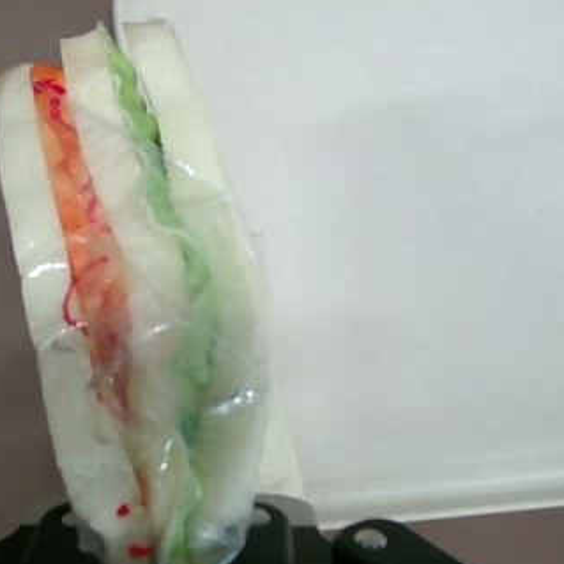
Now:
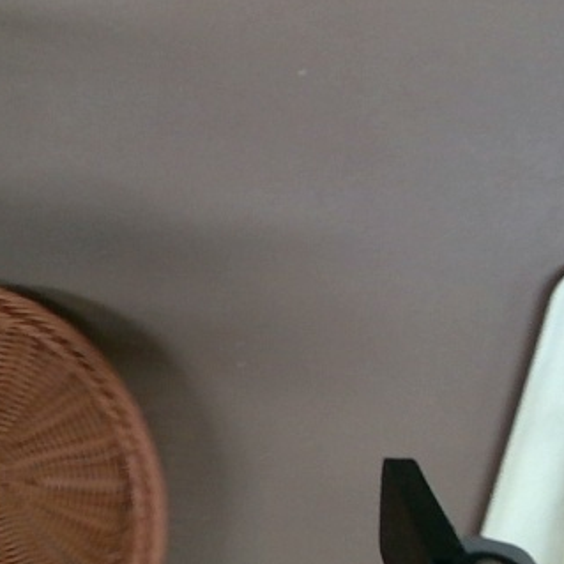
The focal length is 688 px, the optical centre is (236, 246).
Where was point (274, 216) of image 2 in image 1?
out of view
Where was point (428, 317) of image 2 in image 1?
out of view
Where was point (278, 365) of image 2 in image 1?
out of view
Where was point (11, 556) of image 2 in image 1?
out of view
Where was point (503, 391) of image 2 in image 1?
hidden
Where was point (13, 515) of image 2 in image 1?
out of view
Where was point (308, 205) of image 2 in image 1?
out of view
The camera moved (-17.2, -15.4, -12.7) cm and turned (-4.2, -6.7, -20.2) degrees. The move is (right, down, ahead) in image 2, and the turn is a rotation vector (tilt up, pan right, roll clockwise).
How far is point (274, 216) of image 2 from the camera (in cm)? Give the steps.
In image 1: out of view, so can't triangulate
Depth by eye ≈ 45.2 cm
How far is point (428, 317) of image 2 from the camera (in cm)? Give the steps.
In image 1: out of view, so can't triangulate
Depth by eye ≈ 43.9 cm
